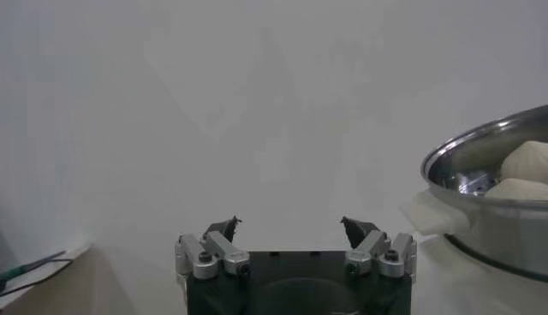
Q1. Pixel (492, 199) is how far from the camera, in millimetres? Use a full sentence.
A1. The z-distance from the camera to pixel (492, 199) is 244 millimetres.

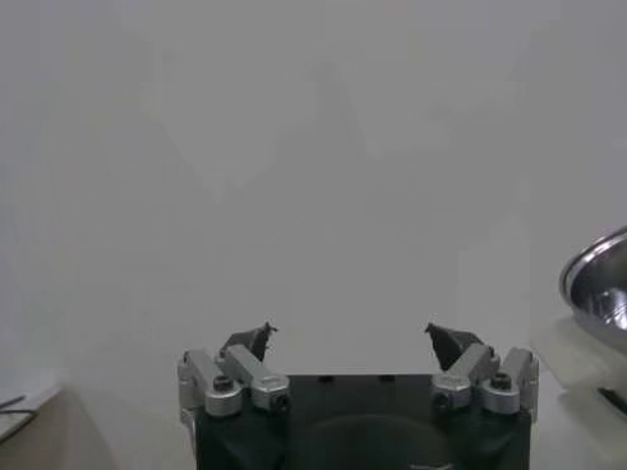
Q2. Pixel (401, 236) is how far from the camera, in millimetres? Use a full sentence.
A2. The z-distance from the camera to pixel (401, 236) is 592 millimetres.

